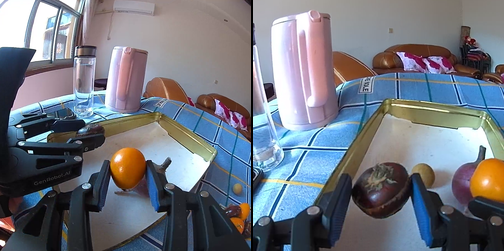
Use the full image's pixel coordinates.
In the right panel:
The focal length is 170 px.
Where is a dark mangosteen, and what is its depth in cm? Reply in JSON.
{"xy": [381, 190], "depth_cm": 10.3}
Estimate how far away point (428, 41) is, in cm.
306.5
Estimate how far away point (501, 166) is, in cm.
9.4
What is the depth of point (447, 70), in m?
2.646
